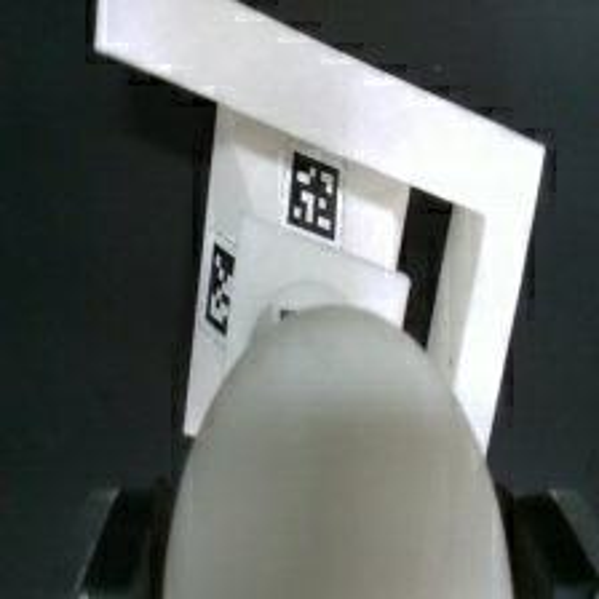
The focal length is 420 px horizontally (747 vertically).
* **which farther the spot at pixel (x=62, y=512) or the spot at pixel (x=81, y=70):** the spot at pixel (x=62, y=512)
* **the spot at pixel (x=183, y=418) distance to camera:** 21 cm
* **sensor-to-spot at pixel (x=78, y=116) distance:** 18 cm
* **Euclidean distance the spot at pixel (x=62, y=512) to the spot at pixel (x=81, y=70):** 12 cm
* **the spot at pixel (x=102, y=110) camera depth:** 18 cm
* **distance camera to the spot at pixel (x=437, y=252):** 20 cm
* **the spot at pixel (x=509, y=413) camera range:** 22 cm
